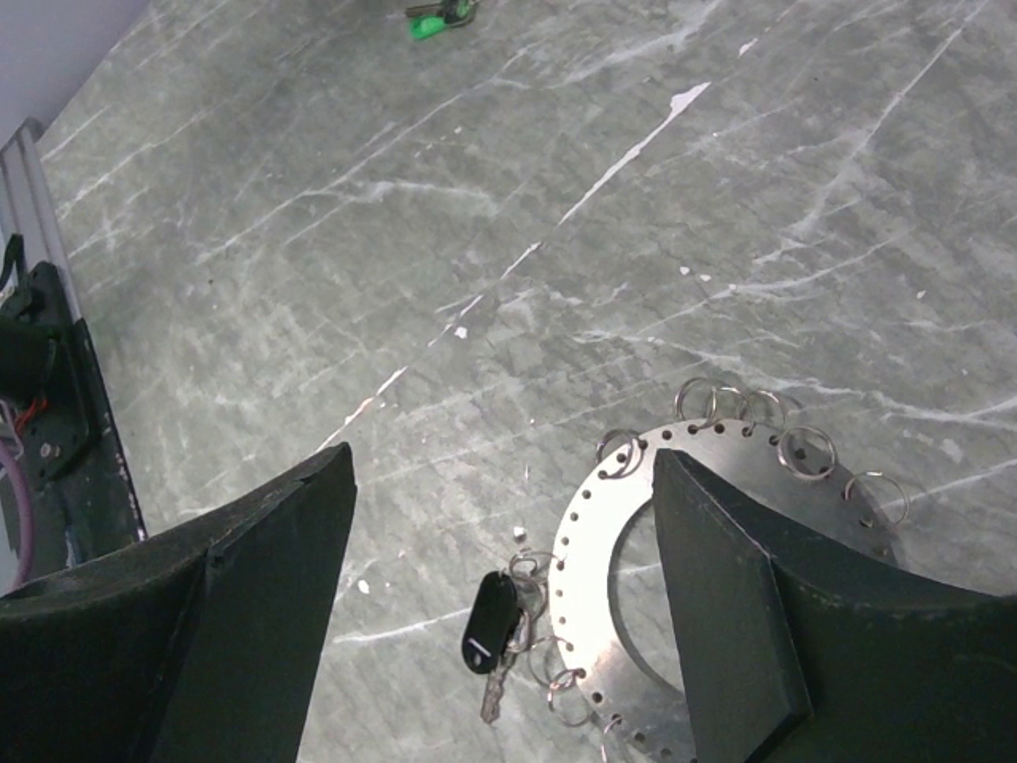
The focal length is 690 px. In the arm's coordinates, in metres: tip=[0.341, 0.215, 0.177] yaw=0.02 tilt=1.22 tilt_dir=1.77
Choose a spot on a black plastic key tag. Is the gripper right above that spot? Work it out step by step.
Black plastic key tag: at (496, 611)
Spot straight below the gripper: (695, 530)
Gap right in the image ≈ -0.092 m
Gap up in the image ≈ -0.033 m
Image right, in the arm's axes = (cos(yaw), sin(yaw)) = (cos(0.02), sin(0.02)) = (1.000, 0.020)
Image up, in the arm's axes = (-sin(yaw), cos(yaw)) = (-0.020, 1.000)
Move = gap right · image right + gap up · image up = -0.092 · (1.000, 0.020) + (-0.033) · (-0.020, 1.000) = (-0.091, -0.035) m
Goal = tip + move = (0.341, 0.215) + (-0.091, -0.035) = (0.250, 0.180) m
Length of the move = √((-0.091)² + (-0.035)²) = 0.097 m
Lined up (within 0.02 m)? 0.097 ≥ 0.02, so no
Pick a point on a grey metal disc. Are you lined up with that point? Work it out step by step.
Grey metal disc: at (628, 692)
Spot straight below the gripper: (695, 530)
Gap right in the image ≈ -0.032 m
Gap up in the image ≈ -0.064 m
Image right, in the arm's axes = (cos(yaw), sin(yaw)) = (cos(0.02), sin(0.02)) = (1.000, 0.020)
Image up, in the arm's axes = (-sin(yaw), cos(yaw)) = (-0.020, 1.000)
Move = gap right · image right + gap up · image up = -0.032 · (1.000, 0.020) + (-0.064) · (-0.020, 1.000) = (-0.031, -0.065) m
Goal = tip + move = (0.341, 0.215) + (-0.031, -0.065) = (0.310, 0.150) m
Length of the move = √((-0.031)² + (-0.065)²) = 0.072 m
Lined up (within 0.02 m)? 0.072 ≥ 0.02, so no
